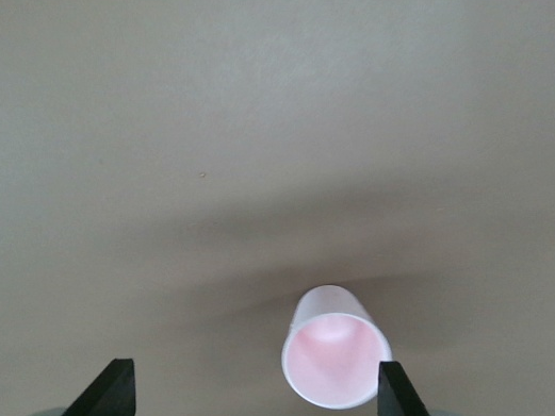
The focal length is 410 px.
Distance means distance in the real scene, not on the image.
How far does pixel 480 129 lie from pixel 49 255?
39.0cm

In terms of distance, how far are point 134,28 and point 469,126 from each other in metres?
0.283

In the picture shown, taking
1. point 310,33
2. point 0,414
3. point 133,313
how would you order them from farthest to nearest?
1. point 0,414
2. point 133,313
3. point 310,33

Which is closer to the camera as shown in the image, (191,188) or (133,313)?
(191,188)

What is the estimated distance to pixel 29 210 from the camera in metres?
0.364

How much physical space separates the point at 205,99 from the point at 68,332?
0.251m

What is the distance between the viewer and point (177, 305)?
37.6 centimetres

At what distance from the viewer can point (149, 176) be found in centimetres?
35.5

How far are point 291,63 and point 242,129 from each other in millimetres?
66

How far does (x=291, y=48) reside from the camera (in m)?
0.331

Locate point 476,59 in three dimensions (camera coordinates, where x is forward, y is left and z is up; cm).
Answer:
(32.7, -16.0, 11.9)

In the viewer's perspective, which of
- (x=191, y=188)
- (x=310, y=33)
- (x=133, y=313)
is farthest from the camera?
(x=133, y=313)

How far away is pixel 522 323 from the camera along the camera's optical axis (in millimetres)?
367

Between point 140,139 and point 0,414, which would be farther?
point 0,414

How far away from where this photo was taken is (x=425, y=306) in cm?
36.8

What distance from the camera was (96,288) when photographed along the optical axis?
37.6 centimetres

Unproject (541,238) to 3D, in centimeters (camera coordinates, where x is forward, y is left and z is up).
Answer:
(35.2, -23.0, -2.7)

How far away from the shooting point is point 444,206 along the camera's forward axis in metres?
0.350

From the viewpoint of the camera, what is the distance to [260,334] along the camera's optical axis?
0.379 m

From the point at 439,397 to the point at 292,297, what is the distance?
0.172 meters

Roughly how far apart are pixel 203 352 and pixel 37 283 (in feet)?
0.539

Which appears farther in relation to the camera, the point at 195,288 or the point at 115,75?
the point at 195,288

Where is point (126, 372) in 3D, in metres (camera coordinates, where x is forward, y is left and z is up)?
(0.142, 0.052, -0.057)
